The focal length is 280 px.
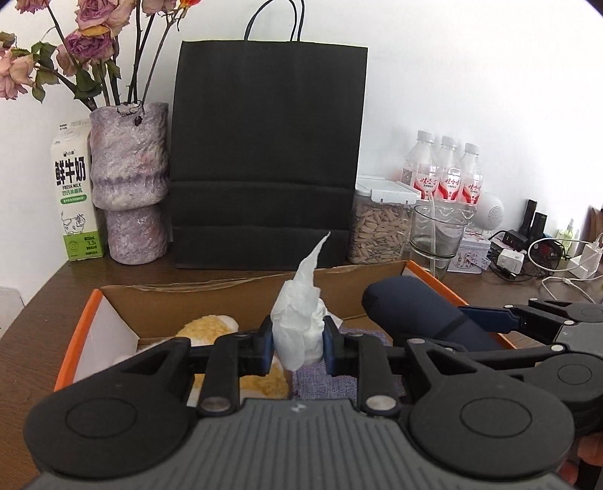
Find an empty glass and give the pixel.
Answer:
[437,234]

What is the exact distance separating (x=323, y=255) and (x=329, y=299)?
130 millimetres

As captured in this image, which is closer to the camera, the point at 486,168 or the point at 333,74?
the point at 333,74

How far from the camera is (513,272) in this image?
0.456 m

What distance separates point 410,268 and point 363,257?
0.142m

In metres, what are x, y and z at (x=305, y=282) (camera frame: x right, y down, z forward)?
(0.002, 0.017, 0.127)

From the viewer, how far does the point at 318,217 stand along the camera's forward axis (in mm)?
397

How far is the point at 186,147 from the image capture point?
336mm

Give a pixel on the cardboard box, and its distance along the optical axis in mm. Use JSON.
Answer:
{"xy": [112, 320], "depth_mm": 207}

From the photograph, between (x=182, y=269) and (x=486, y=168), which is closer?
(x=182, y=269)

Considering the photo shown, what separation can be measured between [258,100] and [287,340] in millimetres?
316

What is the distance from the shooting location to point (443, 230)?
15.69 inches

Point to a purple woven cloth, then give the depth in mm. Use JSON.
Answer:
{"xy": [321, 381], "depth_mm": 205}

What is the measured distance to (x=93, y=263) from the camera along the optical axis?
376 millimetres

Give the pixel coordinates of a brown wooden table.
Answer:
[37, 332]

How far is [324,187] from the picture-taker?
38.0 cm

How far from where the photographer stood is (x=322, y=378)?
0.208m

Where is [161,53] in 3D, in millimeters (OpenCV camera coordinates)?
(-232, -324, 349)

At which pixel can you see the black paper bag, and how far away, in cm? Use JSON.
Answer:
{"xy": [267, 150], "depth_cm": 35.5}

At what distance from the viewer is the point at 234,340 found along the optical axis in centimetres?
9.4

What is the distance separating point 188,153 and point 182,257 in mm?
151

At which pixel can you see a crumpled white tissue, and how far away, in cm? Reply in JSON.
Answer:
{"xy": [301, 320], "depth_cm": 11.7}

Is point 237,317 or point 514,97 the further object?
point 514,97
